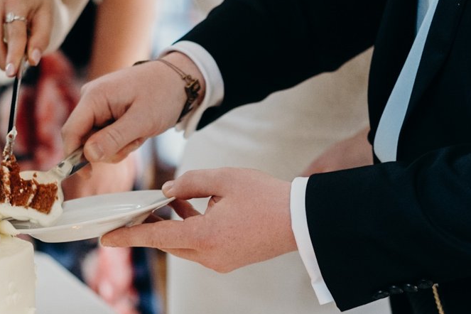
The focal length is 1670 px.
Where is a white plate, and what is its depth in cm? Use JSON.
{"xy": [96, 215], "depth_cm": 150.4}
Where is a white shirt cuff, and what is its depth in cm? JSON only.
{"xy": [306, 239], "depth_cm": 138.6}
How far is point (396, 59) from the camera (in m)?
1.548
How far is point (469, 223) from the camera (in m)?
1.337
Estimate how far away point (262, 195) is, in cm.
141.6
